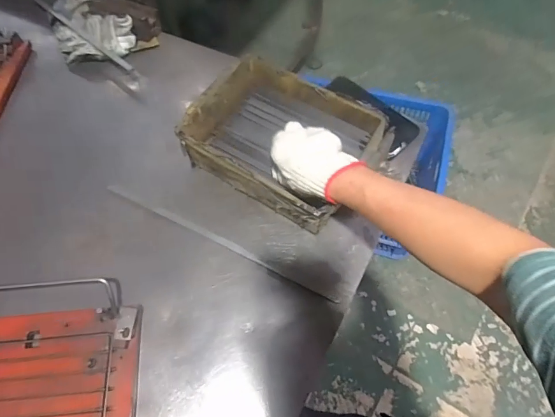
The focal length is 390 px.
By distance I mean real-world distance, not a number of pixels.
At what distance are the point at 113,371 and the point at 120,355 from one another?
0.061 feet

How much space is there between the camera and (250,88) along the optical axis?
59.3 cm

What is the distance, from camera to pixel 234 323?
1.564 feet

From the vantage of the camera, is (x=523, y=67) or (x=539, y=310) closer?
(x=539, y=310)

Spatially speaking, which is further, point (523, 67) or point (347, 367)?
point (523, 67)

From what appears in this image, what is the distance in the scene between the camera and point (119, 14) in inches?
27.53

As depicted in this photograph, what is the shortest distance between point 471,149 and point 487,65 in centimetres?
37.6

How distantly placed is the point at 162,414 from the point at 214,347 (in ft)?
0.289

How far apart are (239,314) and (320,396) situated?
2.388 feet

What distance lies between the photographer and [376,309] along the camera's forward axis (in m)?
1.166

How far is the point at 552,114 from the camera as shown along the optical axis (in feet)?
4.755

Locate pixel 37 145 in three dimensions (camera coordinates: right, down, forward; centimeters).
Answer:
(-46.6, -12.2, 75.0)

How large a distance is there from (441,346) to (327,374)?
33.6 centimetres

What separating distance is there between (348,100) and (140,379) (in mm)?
439

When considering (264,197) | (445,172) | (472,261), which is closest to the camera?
(472,261)

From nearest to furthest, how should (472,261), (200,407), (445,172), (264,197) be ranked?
(472,261)
(200,407)
(264,197)
(445,172)

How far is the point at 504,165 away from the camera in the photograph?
1.373 meters

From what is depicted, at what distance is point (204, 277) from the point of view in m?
0.503

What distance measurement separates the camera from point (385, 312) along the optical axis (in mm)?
1162

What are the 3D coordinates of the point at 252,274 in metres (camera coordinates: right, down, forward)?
(-0.032, 0.085, 0.500)

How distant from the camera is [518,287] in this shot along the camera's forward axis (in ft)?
0.954

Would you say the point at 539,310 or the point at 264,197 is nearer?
the point at 539,310

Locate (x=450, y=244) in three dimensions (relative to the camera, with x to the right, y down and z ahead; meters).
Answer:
(0.161, 0.033, 0.362)
